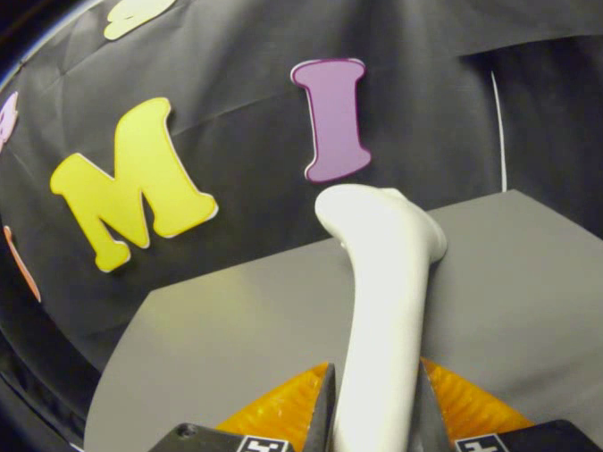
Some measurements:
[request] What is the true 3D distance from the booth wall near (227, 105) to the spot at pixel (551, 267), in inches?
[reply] About 23 in.
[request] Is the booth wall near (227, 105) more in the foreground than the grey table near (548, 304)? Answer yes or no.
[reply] No.
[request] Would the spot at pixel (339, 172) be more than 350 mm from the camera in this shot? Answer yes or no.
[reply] Yes.
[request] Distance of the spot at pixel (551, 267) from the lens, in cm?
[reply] About 15 cm.
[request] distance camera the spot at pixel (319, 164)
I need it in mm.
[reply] About 586 mm.
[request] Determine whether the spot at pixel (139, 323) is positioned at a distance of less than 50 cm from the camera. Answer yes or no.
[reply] Yes.
